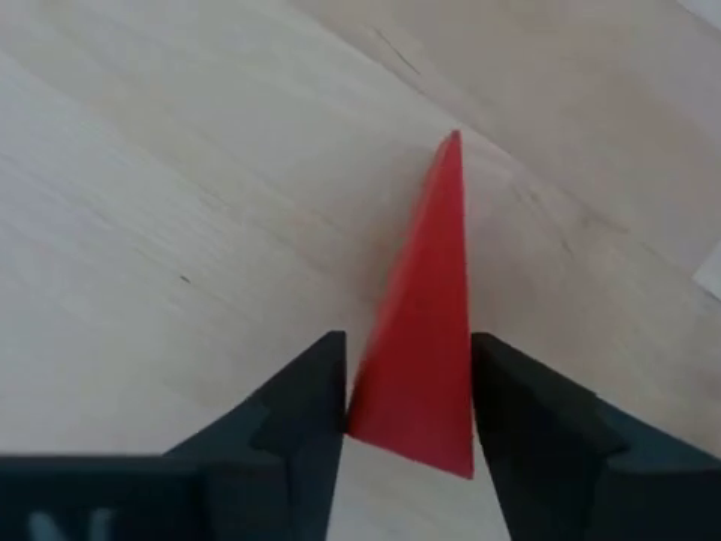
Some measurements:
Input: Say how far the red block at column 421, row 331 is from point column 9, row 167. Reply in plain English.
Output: ~4 inches
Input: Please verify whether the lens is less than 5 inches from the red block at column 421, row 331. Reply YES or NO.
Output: YES
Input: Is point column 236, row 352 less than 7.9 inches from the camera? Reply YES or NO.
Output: YES
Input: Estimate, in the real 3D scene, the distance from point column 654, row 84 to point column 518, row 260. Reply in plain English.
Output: Roughly 2 inches in a straight line.
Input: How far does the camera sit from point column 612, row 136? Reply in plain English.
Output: 4 inches.
